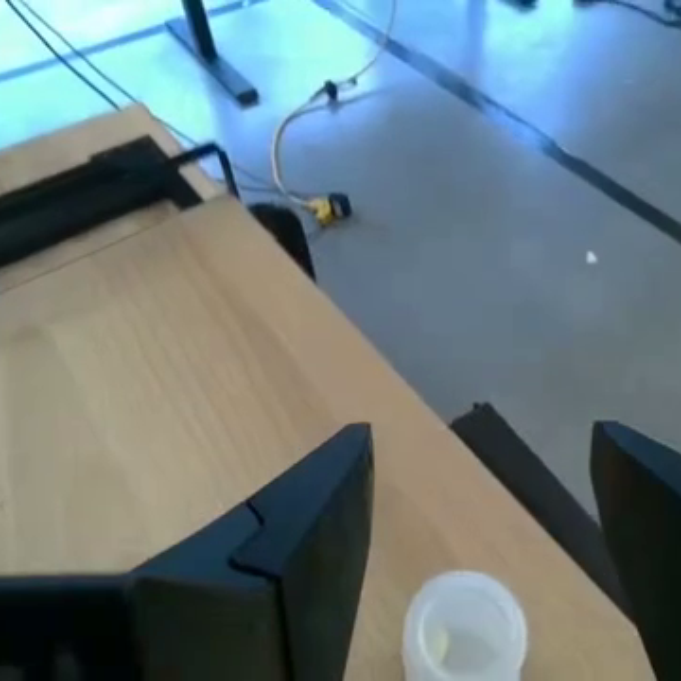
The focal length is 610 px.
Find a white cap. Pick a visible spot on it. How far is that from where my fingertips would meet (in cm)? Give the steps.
Where the fingertips would meet: pixel (492, 444), depth ≈ 10.9 cm
White cap: pixel (466, 623), depth ≈ 15.8 cm
Forward = object depth − fingertip depth = 15.8 − 10.9 = 4.9 cm
Right of the fingertips ≈ -0.2 cm
Down from the fingertips ≈ 5.5 cm
Distance = √(forward² + right² + down²) = √(4.9² + (-0.2)² + 5.5²) = 7.4 cm
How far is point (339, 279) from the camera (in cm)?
172.5
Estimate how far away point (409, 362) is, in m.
1.539
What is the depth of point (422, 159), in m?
2.092
